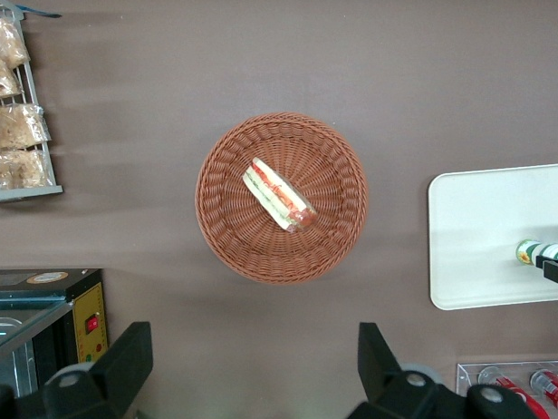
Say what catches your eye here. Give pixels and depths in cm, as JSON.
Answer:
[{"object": "tray", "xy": [480, 229], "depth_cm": 62.7}, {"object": "gum", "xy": [533, 252], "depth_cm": 60.1}]

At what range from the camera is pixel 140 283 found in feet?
2.113

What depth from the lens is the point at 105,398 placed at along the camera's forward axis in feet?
0.339

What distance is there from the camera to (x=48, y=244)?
63.3cm

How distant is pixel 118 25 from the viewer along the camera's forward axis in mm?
582

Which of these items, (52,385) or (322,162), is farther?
(322,162)

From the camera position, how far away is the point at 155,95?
59.7 cm

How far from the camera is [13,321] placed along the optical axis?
48.2cm

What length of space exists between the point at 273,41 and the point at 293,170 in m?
0.216

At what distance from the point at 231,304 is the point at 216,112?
0.345 metres

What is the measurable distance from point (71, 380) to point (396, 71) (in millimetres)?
626

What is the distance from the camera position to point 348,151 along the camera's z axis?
55.4 cm

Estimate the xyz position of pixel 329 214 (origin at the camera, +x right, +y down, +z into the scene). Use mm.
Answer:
(87, 9, 610)

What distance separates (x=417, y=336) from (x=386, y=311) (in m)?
0.080

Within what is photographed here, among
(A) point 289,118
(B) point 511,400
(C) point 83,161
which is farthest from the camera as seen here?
(C) point 83,161

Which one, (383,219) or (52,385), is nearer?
(52,385)

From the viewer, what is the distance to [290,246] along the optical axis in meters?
0.619

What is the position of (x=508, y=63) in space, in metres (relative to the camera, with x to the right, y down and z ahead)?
(0.391, -0.247, 0.592)
